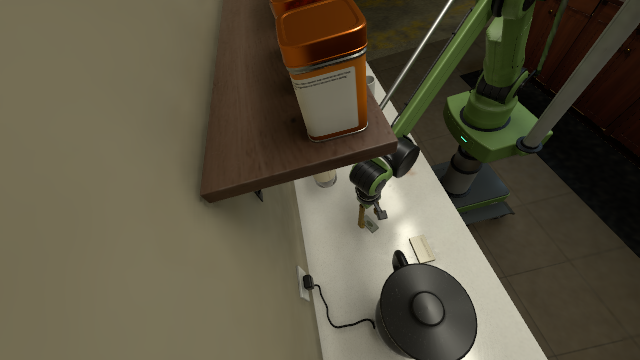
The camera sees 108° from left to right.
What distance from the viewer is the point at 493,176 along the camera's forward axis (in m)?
1.588

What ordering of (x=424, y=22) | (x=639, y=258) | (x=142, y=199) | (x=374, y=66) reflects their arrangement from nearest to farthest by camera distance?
(x=142, y=199)
(x=639, y=258)
(x=374, y=66)
(x=424, y=22)

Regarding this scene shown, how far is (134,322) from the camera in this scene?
0.532 feet

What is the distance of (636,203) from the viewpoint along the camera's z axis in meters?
1.556

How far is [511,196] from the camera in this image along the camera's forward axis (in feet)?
5.691

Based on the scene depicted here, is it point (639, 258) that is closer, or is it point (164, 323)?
point (164, 323)

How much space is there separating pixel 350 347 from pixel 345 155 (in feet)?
2.136

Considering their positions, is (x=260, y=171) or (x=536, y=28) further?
(x=536, y=28)

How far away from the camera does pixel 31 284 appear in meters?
0.116

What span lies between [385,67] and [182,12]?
2.911 metres

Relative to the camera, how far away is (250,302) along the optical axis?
0.337 meters

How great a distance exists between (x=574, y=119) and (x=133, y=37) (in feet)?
9.641

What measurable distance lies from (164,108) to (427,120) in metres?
2.410

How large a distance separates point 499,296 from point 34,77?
0.955 m

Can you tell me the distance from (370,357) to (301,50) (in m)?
0.770

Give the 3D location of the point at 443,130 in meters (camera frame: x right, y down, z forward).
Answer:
(1.140, -0.457, 2.182)

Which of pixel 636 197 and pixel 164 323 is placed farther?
pixel 636 197

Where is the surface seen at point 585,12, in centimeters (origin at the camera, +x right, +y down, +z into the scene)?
(189.6, -119.6, 168.8)

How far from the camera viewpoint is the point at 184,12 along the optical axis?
382mm

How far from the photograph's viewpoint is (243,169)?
285 mm

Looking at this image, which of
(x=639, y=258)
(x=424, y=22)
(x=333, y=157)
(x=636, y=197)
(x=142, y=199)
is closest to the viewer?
(x=142, y=199)

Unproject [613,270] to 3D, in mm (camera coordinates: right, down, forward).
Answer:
(1723, 531, 1388)

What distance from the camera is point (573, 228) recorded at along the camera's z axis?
5.072 feet
